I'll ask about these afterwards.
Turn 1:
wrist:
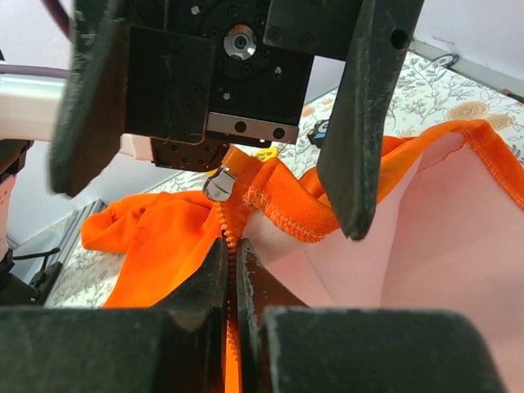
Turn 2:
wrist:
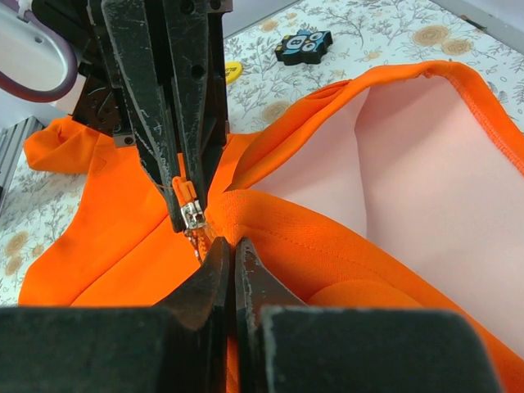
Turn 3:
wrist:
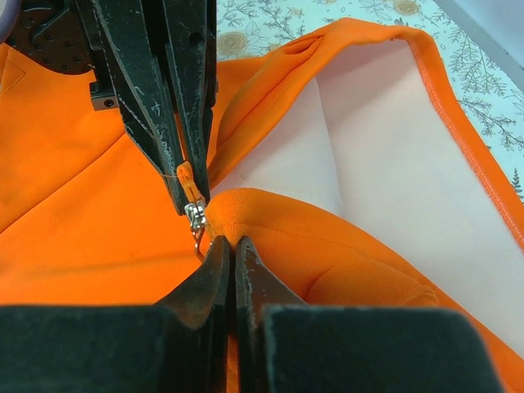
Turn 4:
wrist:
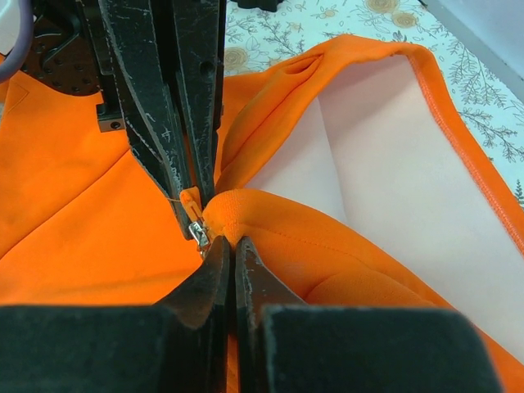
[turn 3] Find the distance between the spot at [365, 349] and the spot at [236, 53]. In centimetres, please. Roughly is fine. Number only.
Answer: 42
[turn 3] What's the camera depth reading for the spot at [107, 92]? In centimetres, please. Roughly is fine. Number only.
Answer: 21
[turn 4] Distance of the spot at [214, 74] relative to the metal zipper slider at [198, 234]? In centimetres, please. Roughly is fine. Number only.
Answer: 8
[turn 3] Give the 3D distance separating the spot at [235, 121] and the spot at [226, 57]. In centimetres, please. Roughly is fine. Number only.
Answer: 20
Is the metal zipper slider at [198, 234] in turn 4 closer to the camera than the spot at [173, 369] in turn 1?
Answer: no
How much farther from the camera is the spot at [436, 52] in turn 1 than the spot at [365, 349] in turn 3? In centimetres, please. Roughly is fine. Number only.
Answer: 55
